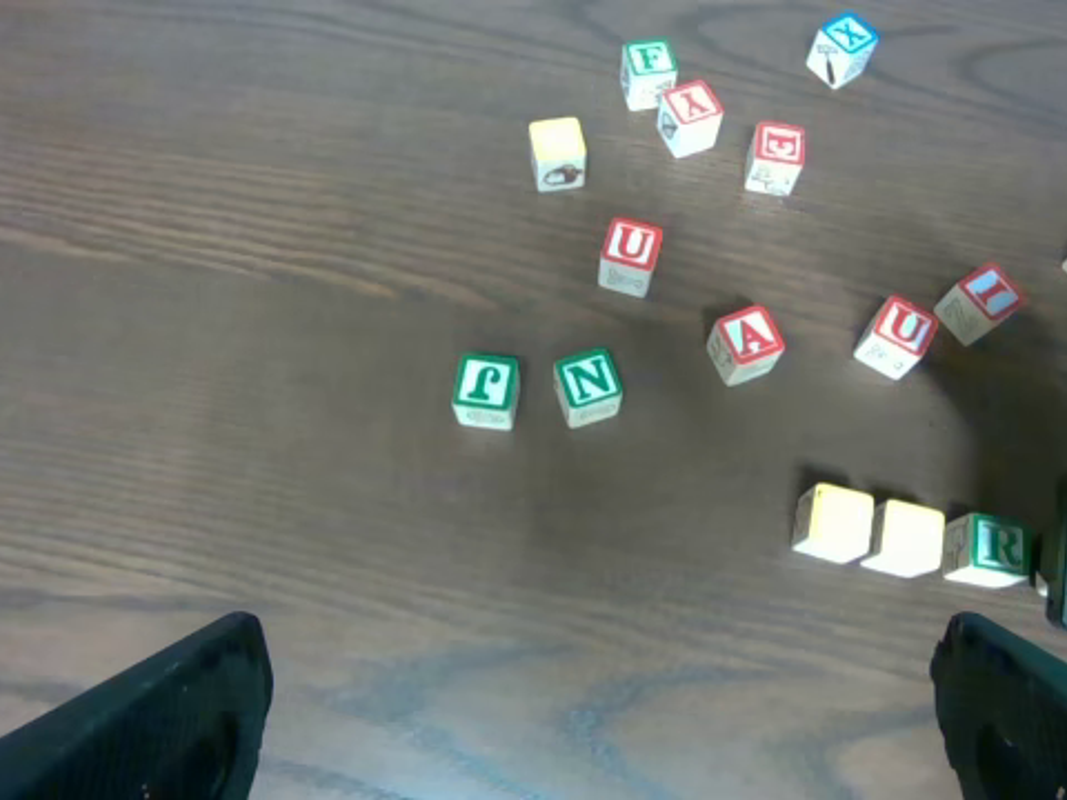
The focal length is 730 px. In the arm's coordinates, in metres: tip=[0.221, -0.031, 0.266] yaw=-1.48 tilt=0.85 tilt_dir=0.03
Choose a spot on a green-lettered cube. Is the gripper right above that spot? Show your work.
Green-lettered cube: pixel (490, 376)
Where the gripper would land: (554, 688)
Gap right in the picture ≈ -0.038 m
Gap up in the picture ≈ 0.150 m
Picture right, in the arm's axes = (cos(yaw), sin(yaw)) = (cos(-1.48), sin(-1.48)) = (0.091, -0.996)
Picture up, in the arm's axes = (-sin(yaw), cos(yaw)) = (0.996, 0.091)
Move = gap right × picture right + gap up × picture up = -0.038 × (0.091, -0.996) + 0.150 × (0.996, 0.091) = (0.146, 0.051) m
Goal = tip + move = (0.221, -0.031) + (0.146, 0.051) = (0.367, 0.020) m
Length of the move = √(0.146² + 0.051²) = 0.155 m
Lined up (within 0.02 m)? 0.155 ≥ 0.02, so no
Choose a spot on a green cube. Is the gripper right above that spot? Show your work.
Green cube: pixel (983, 543)
Where the gripper would land: (554, 688)
Gap right in the picture ≈ 0.210 m
Gap up in the picture ≈ 0.067 m
Picture right, in the arm's axes = (cos(yaw), sin(yaw)) = (cos(-1.48), sin(-1.48)) = (0.091, -0.996)
Picture up, in the arm's axes = (-sin(yaw), cos(yaw)) = (0.996, 0.091)
Move = gap right × picture right + gap up × picture up = 0.210 × (0.091, -0.996) + 0.067 × (0.996, 0.091) = (0.086, -0.203) m
Goal = tip + move = (0.221, -0.031) + (0.086, -0.203) = (0.307, -0.234) m
Length of the move = √(0.086² + (-0.203)²) = 0.220 m
Lined up (within 0.02 m)? 0.220 ≥ 0.02, so no
